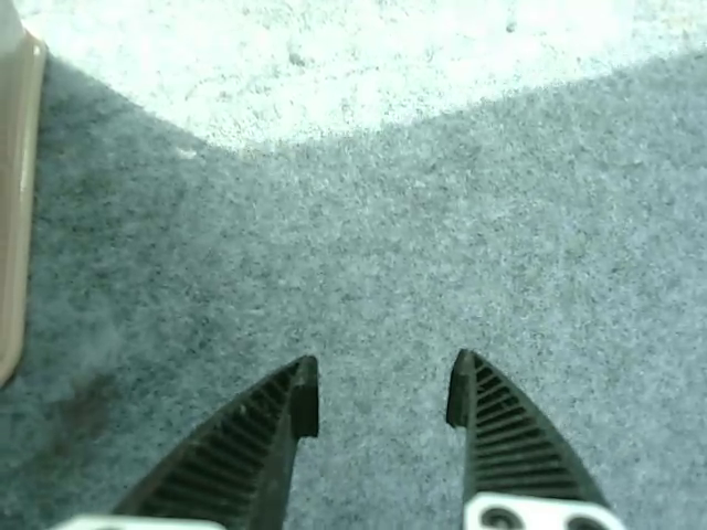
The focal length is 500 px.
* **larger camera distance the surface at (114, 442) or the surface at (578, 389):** The surface at (578, 389)
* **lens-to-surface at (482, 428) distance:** 10 centimetres
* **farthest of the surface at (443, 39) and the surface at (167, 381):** The surface at (443, 39)
